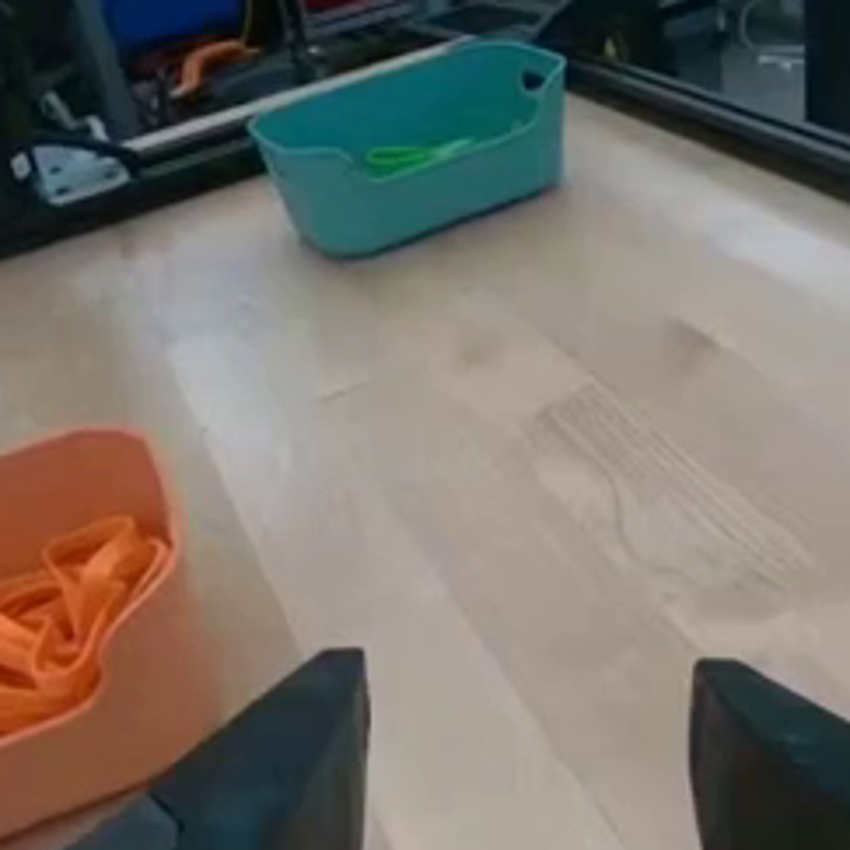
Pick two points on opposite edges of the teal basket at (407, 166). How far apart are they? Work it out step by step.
Real span: about 14.7 cm
Edge pixels: (283, 196), (562, 94)
Span in the image = sqrt((562 - 283)^2 + (196 - 94)^2) = 297 px
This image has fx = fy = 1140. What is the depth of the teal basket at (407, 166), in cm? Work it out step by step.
Depth = focal length * real span / span in the image = 1140 * 14.7 / 297 = 56.4 cm
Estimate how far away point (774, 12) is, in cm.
360.5
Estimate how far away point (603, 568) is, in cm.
33.1
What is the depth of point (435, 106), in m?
0.634
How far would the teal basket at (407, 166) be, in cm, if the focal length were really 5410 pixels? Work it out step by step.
Depth = focal length * real span / span in the image = 5410 * 14.7 / 297 = 267.8 cm
